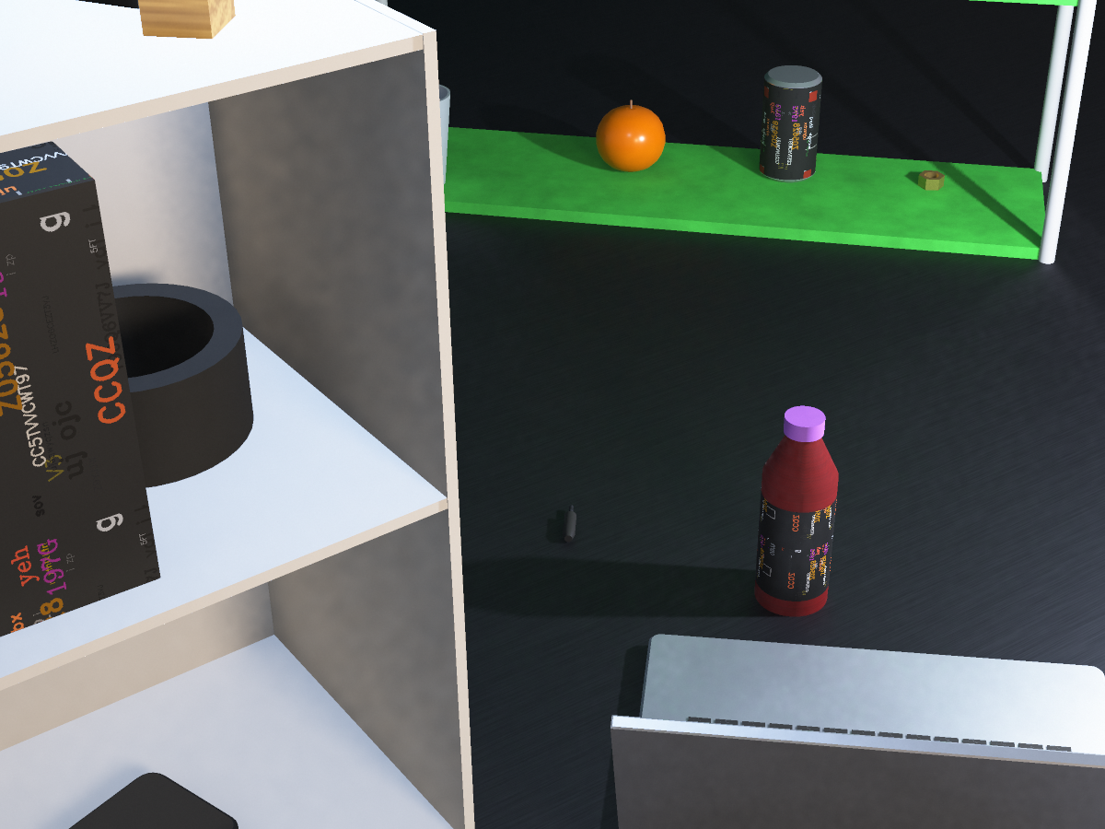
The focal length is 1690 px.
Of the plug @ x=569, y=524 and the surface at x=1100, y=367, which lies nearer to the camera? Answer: The plug @ x=569, y=524
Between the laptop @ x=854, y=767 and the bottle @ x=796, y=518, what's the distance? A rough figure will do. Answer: 0.4 m
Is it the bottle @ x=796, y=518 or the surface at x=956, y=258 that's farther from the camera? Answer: The surface at x=956, y=258
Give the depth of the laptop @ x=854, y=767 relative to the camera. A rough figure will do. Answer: 0.9 m
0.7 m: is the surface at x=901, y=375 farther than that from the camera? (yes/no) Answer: Yes
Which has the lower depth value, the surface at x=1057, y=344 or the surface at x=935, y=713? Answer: The surface at x=935, y=713
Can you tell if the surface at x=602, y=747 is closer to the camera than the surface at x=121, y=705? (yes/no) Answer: No
